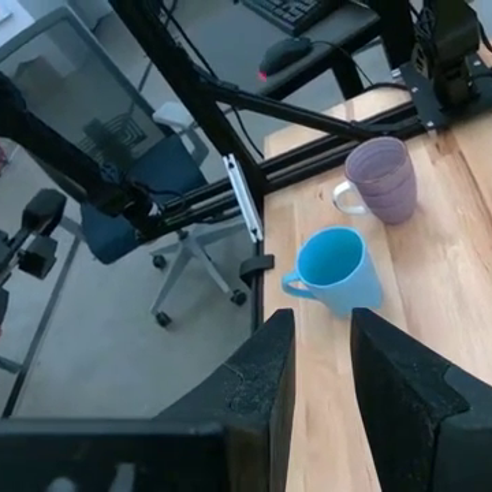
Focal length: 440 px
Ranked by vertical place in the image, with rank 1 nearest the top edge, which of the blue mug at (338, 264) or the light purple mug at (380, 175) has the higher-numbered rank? the blue mug
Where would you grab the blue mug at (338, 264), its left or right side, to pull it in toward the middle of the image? left
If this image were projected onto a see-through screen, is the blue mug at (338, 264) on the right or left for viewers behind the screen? left
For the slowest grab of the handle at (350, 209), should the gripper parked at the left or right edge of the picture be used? left
